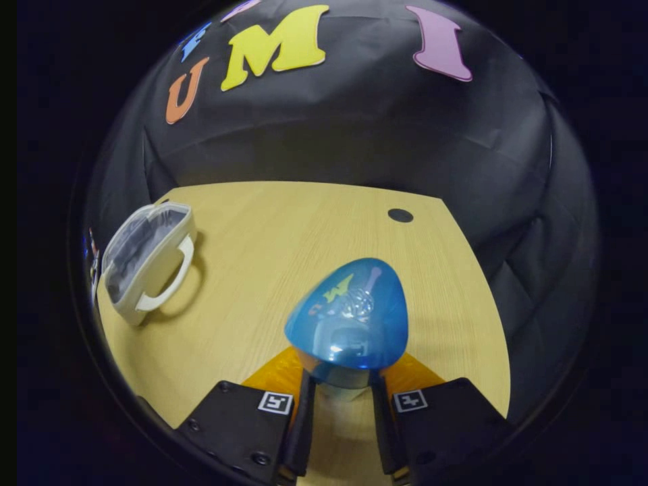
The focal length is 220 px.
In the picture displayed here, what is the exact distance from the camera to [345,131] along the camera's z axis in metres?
0.520

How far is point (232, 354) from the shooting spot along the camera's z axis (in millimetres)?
188

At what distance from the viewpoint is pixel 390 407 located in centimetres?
6.2

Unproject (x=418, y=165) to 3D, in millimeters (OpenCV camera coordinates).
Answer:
(253, -246, 535)

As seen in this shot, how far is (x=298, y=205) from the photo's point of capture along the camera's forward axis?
0.457m

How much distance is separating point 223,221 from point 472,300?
460 millimetres

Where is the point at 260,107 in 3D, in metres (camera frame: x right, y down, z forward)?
(-0.187, -0.441, 0.501)

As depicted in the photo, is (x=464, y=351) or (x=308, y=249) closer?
(x=464, y=351)

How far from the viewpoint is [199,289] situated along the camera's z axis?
0.263m

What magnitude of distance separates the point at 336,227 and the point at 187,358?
1.045 feet

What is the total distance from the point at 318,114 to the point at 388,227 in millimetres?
400

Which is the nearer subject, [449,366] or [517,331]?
[449,366]

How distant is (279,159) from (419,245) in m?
0.487

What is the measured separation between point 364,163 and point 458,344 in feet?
1.771

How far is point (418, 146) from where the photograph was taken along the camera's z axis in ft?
1.637

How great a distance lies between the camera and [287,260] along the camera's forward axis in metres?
0.312

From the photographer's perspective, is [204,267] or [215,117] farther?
[215,117]

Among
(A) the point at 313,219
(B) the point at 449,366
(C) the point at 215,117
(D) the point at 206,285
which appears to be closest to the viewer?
(B) the point at 449,366

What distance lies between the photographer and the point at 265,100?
48.5 cm

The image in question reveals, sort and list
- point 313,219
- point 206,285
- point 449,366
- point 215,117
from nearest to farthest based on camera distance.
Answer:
point 449,366 < point 206,285 < point 313,219 < point 215,117

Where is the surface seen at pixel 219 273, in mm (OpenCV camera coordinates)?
(-152, 46, 291)

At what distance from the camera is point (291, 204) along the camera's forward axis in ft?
1.509

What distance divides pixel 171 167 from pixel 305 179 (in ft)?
1.569
